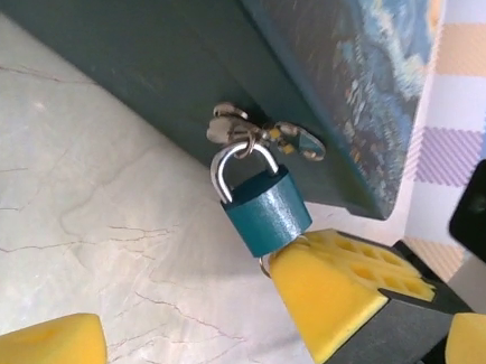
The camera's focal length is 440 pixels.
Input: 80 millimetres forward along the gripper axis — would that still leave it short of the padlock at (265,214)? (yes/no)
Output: no
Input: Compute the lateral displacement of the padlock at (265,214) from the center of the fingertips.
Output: 3 millimetres left
